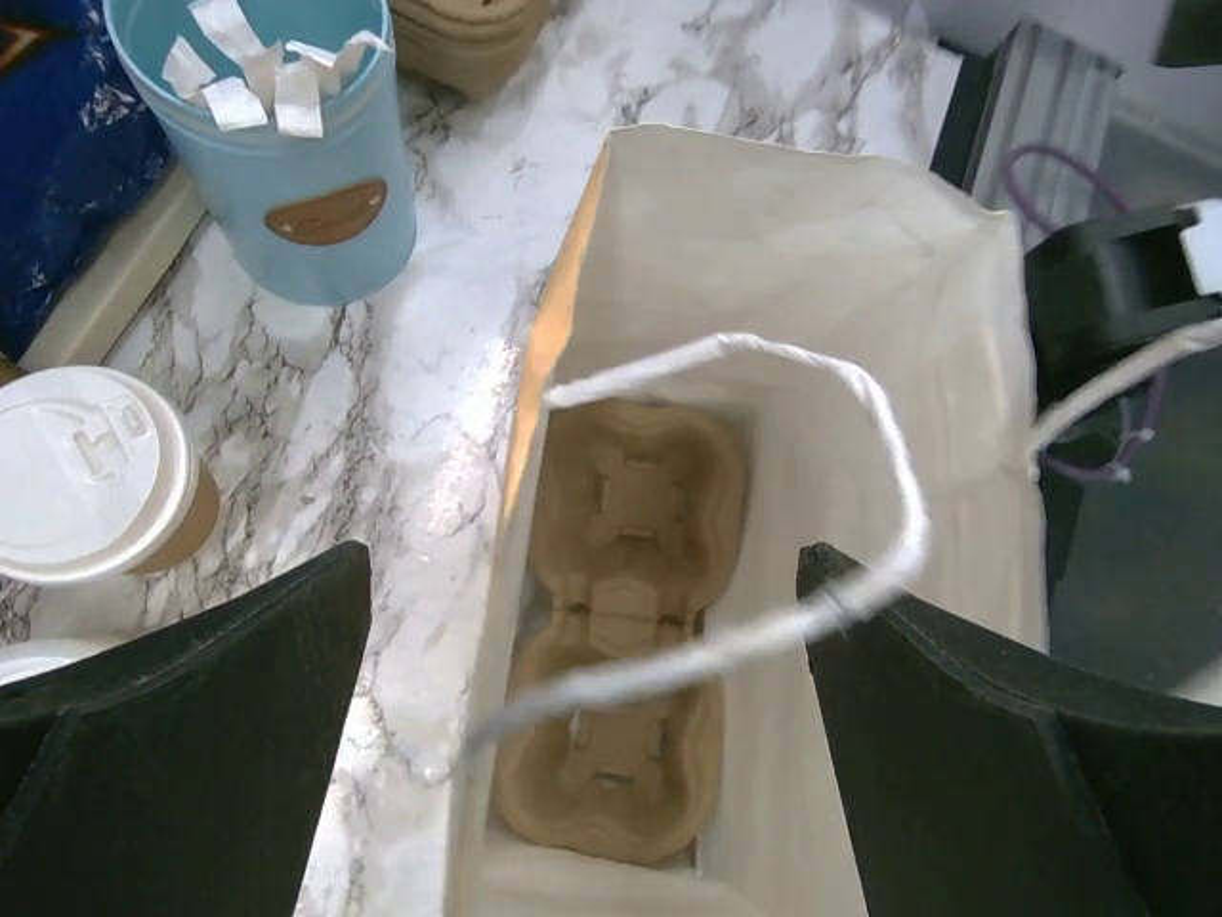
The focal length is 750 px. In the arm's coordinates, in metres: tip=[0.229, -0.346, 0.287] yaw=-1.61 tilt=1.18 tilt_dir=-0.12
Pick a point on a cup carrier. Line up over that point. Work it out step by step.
Cup carrier: at (621, 631)
Spot straight below the gripper: (521, 643)
Offset right in the image ≈ 0.048 m
Offset up in the image ≈ 0.005 m
Image right, in the arm's axes = (cos(yaw), sin(yaw)) = (cos(-1.61), sin(-1.61)) = (-0.039, -0.999)
Image up, in the arm's axes = (-sin(yaw), cos(yaw)) = (0.999, -0.039)
Move = offset right × image right + offset up × image up = 0.048 × (-0.039, -0.999) + 0.005 × (0.999, -0.039) = (0.003, -0.048) m
New position = tip + move = (0.229, -0.346) + (0.003, -0.048) = (0.232, -0.394) m
Length of the move = √(0.003² + (-0.048)²) = 0.048 m
Lined up before the move (within 0.02 m)? 0.048 ≥ 0.02, so no
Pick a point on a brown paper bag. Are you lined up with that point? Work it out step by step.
Brown paper bag: at (764, 287)
Spot straight below the gripper: (521, 643)
Offset right in the image ≈ 0.065 m
Offset up in the image ≈ 0.100 m
Image right, in the arm's axes = (cos(yaw), sin(yaw)) = (cos(-1.61), sin(-1.61)) = (-0.039, -0.999)
Image up, in the arm's axes = (-sin(yaw), cos(yaw)) = (0.999, -0.039)
Move = offset right × image right + offset up × image up = 0.065 × (-0.039, -0.999) + 0.100 × (0.999, -0.039) = (0.097, -0.069) m
New position = tip + move = (0.229, -0.346) + (0.097, -0.069) = (0.326, -0.415) m
Length of the move = √(0.097² + (-0.069)²) = 0.119 m
Lined up (within 0.02 m)? 0.119 ≥ 0.02, so no
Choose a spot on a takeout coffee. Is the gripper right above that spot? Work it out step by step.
Takeout coffee: at (77, 478)
Spot straight below the gripper: (521, 643)
Offset right in the image ≈ -0.179 m
Offset up in the image ≈ 0.056 m
Image right, in the arm's axes = (cos(yaw), sin(yaw)) = (cos(-1.61), sin(-1.61)) = (-0.039, -0.999)
Image up, in the arm's axes = (-sin(yaw), cos(yaw)) = (0.999, -0.039)
Move = offset right × image right + offset up × image up = -0.179 × (-0.039, -0.999) + 0.056 × (0.999, -0.039) = (0.063, 0.177) m
New position = tip + move = (0.229, -0.346) + (0.063, 0.177) = (0.292, -0.169) m
Length of the move = √(0.063² + 0.177²) = 0.188 m
Lined up (within 0.02 m)? 0.188 ≥ 0.02, so no
